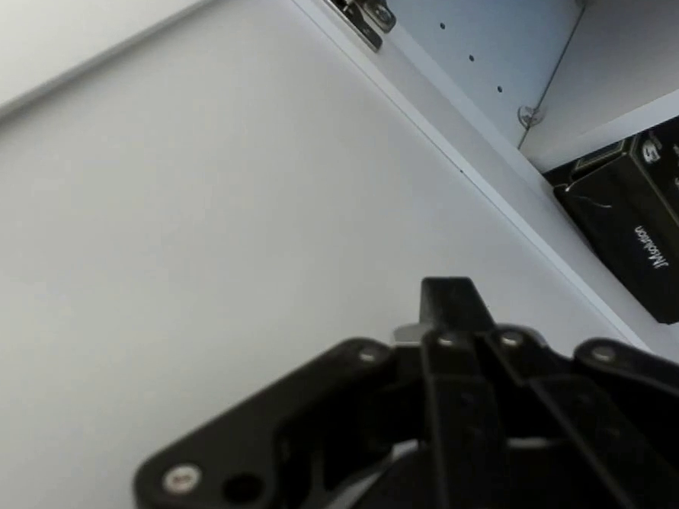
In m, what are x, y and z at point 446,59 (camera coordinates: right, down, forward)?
(0.076, -0.139, 0.397)

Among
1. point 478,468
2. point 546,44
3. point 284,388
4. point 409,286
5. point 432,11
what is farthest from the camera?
point 546,44

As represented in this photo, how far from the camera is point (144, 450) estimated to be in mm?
150

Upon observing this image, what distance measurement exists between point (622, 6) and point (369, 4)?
26.0 centimetres

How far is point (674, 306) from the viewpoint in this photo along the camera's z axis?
1.257ft

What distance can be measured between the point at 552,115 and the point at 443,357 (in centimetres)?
34.7

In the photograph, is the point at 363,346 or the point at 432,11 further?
the point at 432,11

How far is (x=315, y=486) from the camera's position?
0.107m

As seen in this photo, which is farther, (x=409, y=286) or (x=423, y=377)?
(x=409, y=286)

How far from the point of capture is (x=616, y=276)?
38.7 cm

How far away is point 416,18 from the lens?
0.394 meters

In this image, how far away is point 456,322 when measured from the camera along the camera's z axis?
137mm

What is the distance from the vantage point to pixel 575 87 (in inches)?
16.46

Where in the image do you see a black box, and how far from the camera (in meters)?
(659, 228), 0.362 meters

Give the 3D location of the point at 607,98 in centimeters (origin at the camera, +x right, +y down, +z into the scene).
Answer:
(17.7, -10.3, 36.7)

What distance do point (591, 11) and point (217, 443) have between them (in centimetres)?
54.7

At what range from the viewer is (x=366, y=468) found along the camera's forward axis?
120 millimetres

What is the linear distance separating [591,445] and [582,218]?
31.6cm
